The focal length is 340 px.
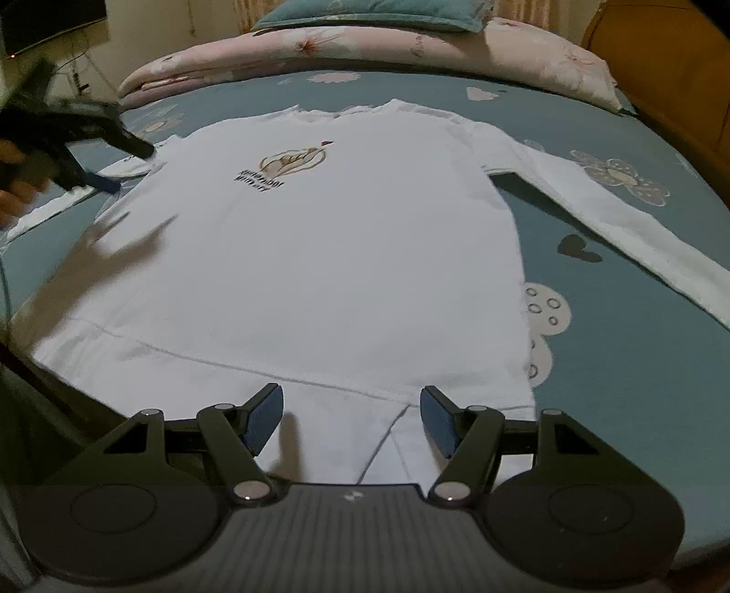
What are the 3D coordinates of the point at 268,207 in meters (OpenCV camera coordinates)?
(-0.078, -0.097, 0.290)

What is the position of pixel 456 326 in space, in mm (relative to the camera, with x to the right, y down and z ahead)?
(59, 7, 190)

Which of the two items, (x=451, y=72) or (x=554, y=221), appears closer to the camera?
(x=554, y=221)

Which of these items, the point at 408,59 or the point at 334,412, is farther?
the point at 408,59

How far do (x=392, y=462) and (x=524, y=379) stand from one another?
8.3cm

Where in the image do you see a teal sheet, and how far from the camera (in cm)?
(639, 365), 15.9 cm

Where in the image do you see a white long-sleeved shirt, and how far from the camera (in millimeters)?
(319, 255), 239 millimeters

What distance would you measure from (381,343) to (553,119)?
59.7 cm

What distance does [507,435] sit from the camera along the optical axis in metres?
0.082

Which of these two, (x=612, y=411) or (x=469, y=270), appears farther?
(x=469, y=270)

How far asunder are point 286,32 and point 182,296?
101.0 cm

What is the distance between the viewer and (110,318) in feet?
0.716

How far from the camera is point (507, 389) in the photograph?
0.161 meters

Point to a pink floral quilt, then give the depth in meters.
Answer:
(365, 46), 0.719 meters

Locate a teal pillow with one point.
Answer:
[374, 14]

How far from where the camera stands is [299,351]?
18.8cm

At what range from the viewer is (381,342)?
18.8cm

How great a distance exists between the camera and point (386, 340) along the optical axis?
189mm

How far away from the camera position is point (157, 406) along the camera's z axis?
16.7cm

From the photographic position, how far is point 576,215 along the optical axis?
0.242m

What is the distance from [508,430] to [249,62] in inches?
47.71
